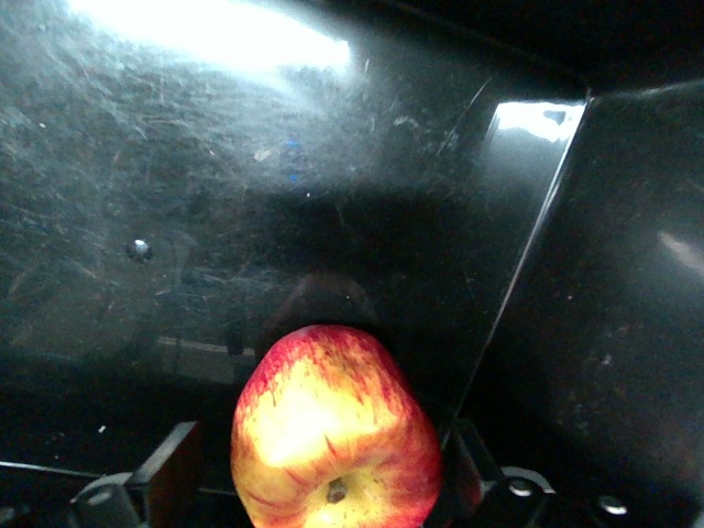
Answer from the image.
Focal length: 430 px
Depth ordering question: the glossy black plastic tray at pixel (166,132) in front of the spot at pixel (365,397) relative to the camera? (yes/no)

no

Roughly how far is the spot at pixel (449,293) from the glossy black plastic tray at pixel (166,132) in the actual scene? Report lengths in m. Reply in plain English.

Measured in 3D, the distance from the spot at pixel (449,293) to the glossy black plastic tray at pixel (166,132) is 0.128 m.

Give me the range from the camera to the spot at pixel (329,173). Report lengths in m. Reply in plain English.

The distance from the camera to the spot at pixel (329,173) is 0.162 m.

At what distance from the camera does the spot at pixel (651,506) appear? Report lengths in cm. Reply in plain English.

Looking through the camera, the spot at pixel (651,506) is about 11.1 cm away.

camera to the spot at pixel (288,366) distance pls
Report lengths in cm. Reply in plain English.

The spot at pixel (288,366) is at a depth of 14.3 cm.

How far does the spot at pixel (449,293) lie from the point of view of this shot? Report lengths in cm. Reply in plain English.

The distance from the camera to the spot at pixel (449,293) is 18.5 cm.

